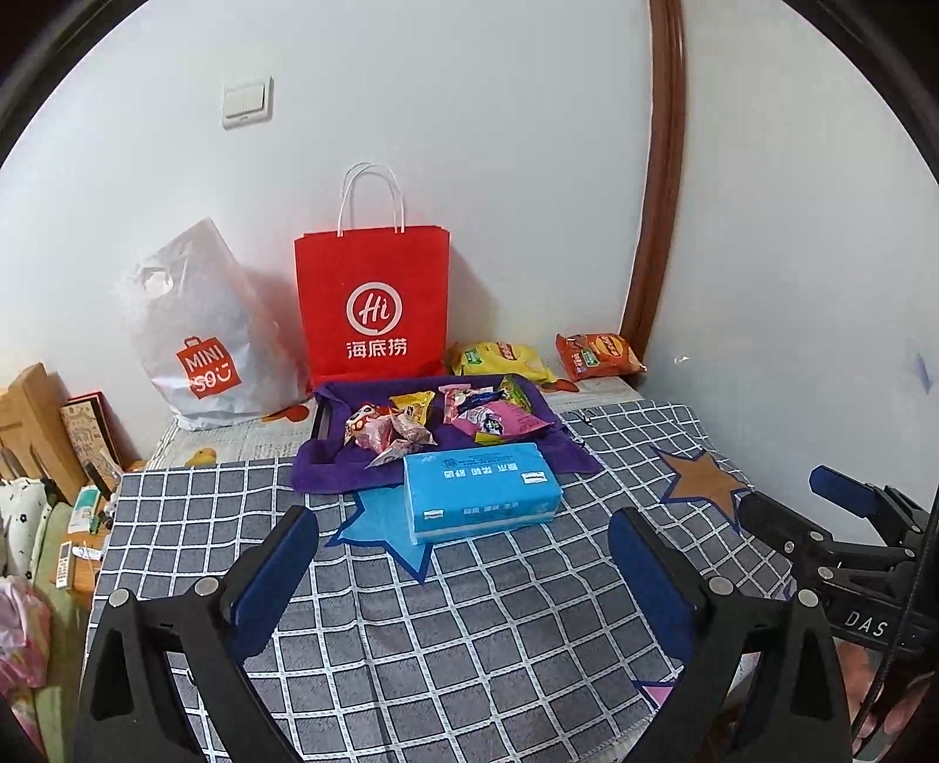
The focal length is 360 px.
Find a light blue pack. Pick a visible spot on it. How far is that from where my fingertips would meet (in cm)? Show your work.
Where the fingertips would meet: at (461, 502), depth ≈ 13.1 cm
Light blue pack: at (474, 491), depth ≈ 34.9 cm
Forward = object depth − fingertip depth = 34.9 − 13.1 = 21.8 cm
Right of the fingertips ≈ 1.2 cm
Down from the fingertips ≈ 4.7 cm
Total distance = √(forward² + right² + down²) = √(21.8² + 1.2² + 4.7²) = 22.3 cm
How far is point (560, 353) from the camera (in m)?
0.733
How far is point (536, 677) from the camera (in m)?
0.236
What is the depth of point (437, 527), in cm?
34.3
